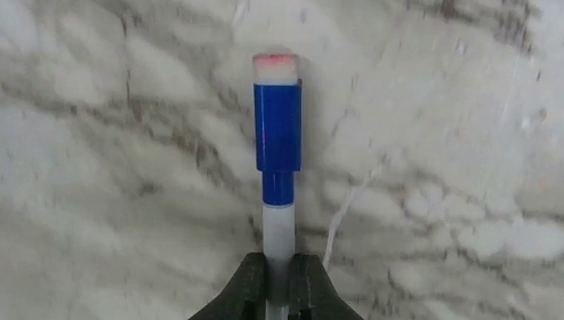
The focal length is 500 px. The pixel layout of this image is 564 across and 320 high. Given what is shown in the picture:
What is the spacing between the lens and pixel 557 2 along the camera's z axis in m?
0.13

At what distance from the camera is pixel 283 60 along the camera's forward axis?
0.13 metres

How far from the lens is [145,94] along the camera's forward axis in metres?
0.14

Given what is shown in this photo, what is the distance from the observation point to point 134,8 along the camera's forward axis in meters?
0.14

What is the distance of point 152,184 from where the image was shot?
148 mm

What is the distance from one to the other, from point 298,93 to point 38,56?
7.2 centimetres

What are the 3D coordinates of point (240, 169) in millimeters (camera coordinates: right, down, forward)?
(-12, 3, 145)

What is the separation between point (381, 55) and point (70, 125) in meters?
0.09

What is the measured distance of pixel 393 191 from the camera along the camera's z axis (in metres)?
0.14

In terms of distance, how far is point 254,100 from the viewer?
5.48 inches

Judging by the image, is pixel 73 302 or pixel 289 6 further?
pixel 73 302

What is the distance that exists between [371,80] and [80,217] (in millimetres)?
96

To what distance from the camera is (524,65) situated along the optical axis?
132mm

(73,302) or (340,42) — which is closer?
(340,42)

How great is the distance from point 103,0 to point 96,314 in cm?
9.7

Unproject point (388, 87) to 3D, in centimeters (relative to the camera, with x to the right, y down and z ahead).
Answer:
(2.9, -2.0, 13.6)

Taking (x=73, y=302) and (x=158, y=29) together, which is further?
(x=73, y=302)

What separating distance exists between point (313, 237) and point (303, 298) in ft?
0.16

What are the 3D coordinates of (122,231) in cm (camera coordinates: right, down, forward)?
(-4.9, 2.2, 15.3)

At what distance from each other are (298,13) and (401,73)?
0.104 ft

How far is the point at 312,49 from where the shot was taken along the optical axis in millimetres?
134
